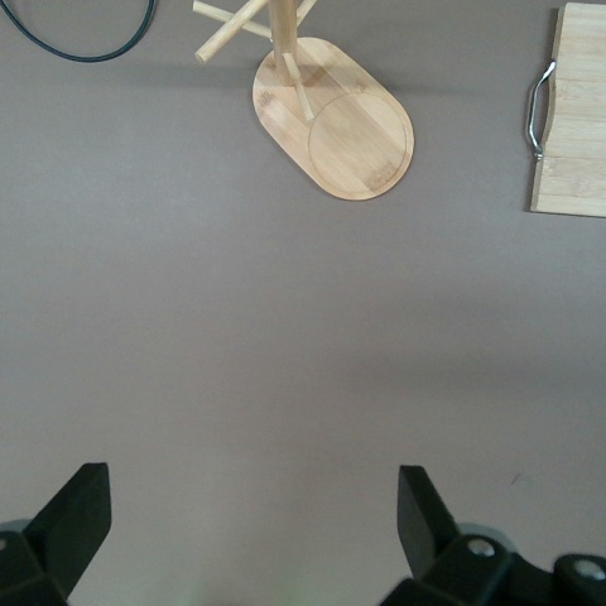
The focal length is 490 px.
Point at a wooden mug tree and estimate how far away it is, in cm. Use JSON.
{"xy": [346, 131], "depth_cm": 59.6}
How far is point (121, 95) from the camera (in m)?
0.605
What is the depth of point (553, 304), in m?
0.630
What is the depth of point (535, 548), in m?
0.679
